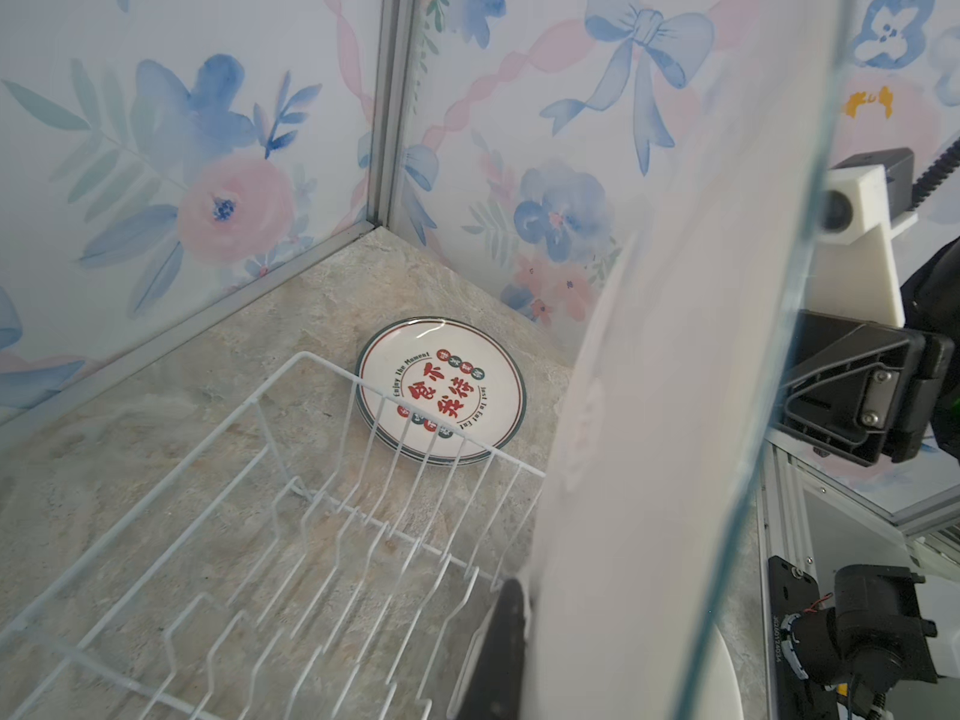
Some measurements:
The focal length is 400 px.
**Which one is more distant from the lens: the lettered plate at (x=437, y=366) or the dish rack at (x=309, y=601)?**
the lettered plate

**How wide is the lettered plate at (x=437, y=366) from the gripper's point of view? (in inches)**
around 7.8 inches

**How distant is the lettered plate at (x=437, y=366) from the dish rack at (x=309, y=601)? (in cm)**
around 25.7 centimeters

